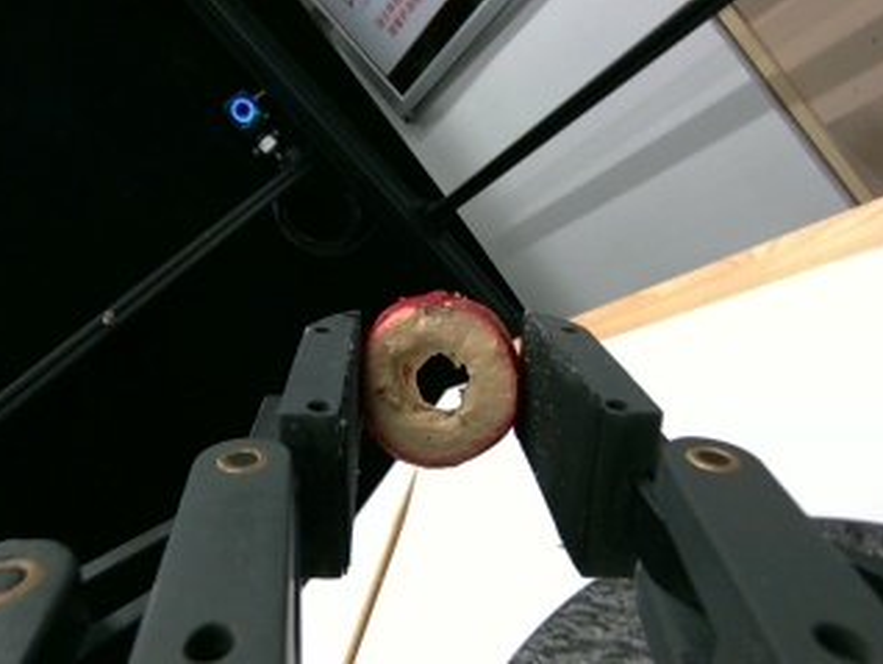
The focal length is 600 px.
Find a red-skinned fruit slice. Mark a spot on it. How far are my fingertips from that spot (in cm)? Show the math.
Where the fingertips would meet: pixel (440, 376), depth ≈ 11.2 cm
Red-skinned fruit slice: pixel (437, 323), depth ≈ 10.5 cm
Forward = object depth - fingertip depth = 10.5 - 11.2 = -0.7 cm
Right of the fingertips ≈ -0.1 cm
Down from the fingertips ≈ -1.0 cm
Total distance = √(forward² + right² + down²) = √((-0.7)² + (-0.1)² + (-1.0)²) = 1.2 cm
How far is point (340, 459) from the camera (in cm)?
7.8
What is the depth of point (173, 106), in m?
1.383
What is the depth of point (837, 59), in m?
1.121
